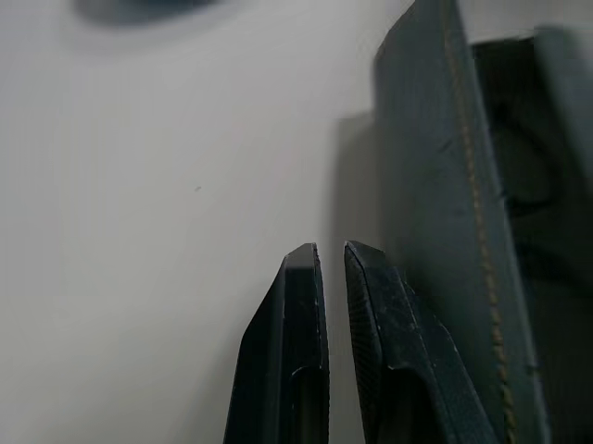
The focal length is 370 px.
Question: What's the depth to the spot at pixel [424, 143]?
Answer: 9.6 cm

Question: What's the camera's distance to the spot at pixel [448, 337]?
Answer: 6.5 cm

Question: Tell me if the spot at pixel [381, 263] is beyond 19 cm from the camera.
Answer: no

